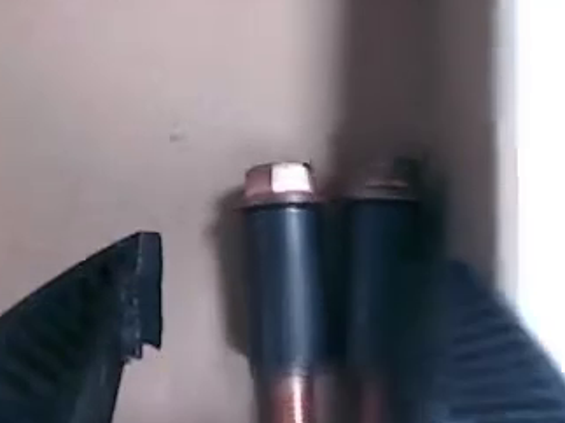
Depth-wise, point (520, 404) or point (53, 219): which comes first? Point (520, 404).
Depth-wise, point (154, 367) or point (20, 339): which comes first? Point (20, 339).
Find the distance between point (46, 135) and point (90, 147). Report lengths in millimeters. 12 mm.
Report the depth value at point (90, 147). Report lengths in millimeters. 187 mm.
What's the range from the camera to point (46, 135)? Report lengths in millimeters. 189 mm.
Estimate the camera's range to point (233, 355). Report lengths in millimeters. 180 mm.
